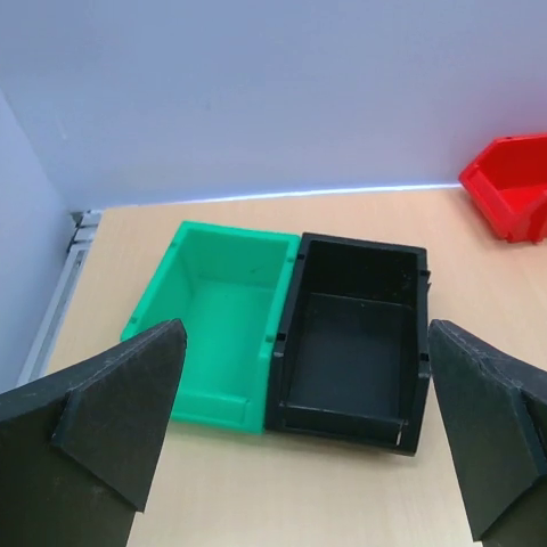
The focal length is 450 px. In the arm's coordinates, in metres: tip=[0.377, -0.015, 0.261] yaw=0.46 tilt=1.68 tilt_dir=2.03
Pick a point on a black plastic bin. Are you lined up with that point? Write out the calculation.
Black plastic bin: pixel (349, 369)
Spot straight below the gripper: (317, 542)
Gap right in the image ≈ 0.029 m
Gap up in the image ≈ 0.141 m
Image right, in the arm's axes = (cos(yaw), sin(yaw)) = (cos(0.46), sin(0.46)) = (0.896, 0.444)
Image up, in the arm's axes = (-sin(yaw), cos(yaw)) = (-0.444, 0.896)
Move = gap right × image right + gap up × image up = 0.029 × (0.896, 0.444) + 0.141 × (-0.444, 0.896) = (-0.037, 0.139) m
New position = tip + move = (0.377, -0.015) + (-0.037, 0.139) = (0.340, 0.124) m
Distance to move = √((-0.037)² + 0.139²) = 0.144 m
Lined up (within 0.02 m)? 0.144 ≥ 0.02, so no
